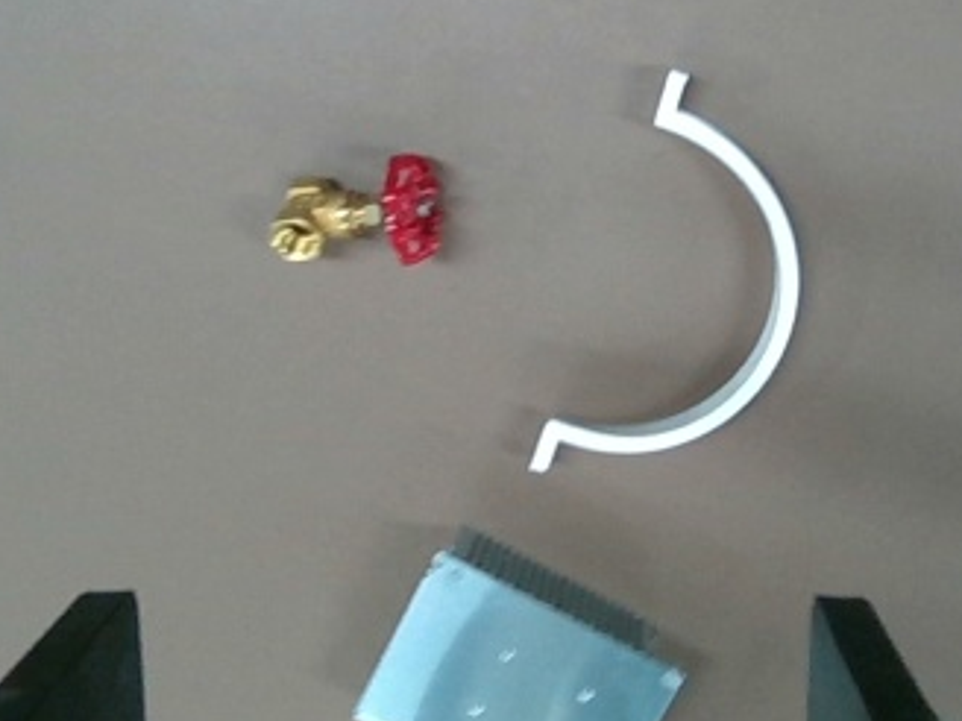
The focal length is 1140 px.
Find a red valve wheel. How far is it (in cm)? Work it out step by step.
Pixel: (412, 215)
Endpoints: (413, 153), (413, 265)
Size in the image = 265 - 153 = 112 px
True size ≈ 5.1 cm
Distance from the camera = focal length · true size / size in the image = 1140 · 5.1 / 112 = 51.9 cm
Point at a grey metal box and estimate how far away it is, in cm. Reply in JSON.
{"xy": [514, 684], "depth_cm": 54.0}
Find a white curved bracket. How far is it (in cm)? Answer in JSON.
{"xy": [784, 288], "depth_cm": 51.9}
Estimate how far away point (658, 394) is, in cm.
55.1
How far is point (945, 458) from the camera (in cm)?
54.4
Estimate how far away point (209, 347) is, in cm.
56.8
